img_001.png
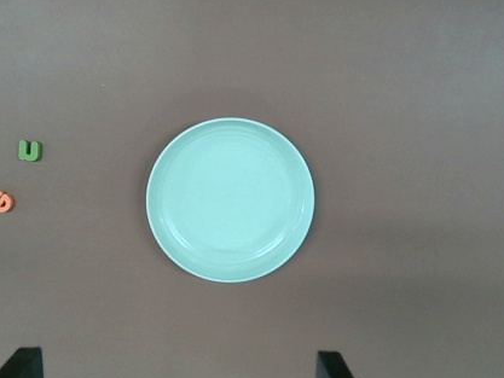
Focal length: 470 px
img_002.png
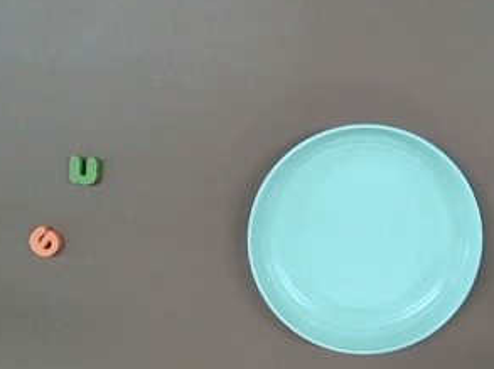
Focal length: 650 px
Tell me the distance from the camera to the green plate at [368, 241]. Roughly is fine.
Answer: 571mm
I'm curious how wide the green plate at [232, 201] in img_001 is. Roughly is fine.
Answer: 200mm
